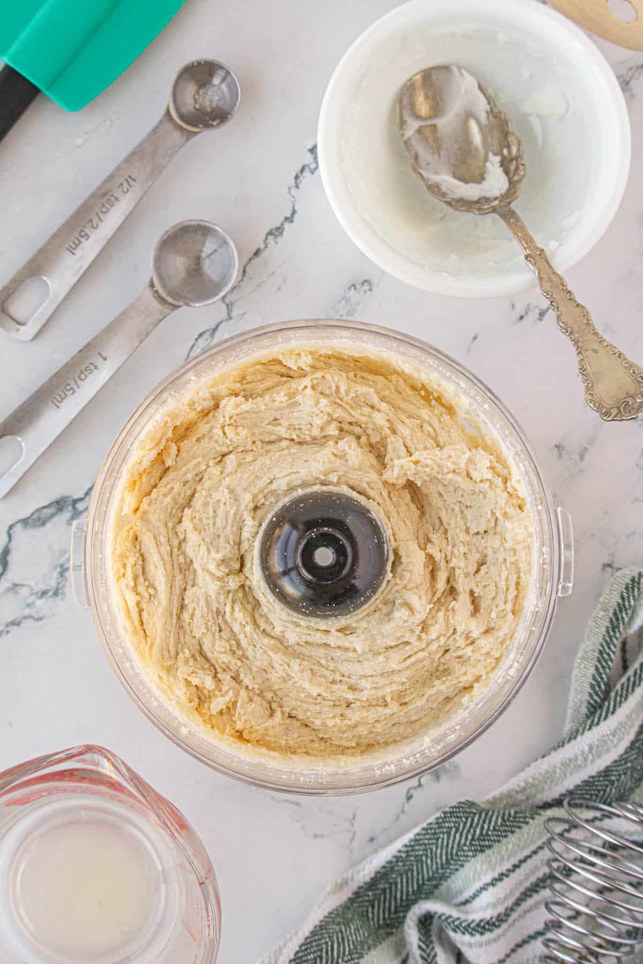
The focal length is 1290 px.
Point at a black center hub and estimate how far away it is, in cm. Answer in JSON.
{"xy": [323, 554], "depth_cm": 40.3}
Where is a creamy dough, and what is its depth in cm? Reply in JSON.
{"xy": [227, 589], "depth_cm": 40.4}
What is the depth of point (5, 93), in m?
0.427
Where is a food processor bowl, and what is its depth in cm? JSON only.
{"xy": [395, 753], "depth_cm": 41.1}
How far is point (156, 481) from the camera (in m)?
0.408
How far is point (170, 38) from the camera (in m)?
0.437
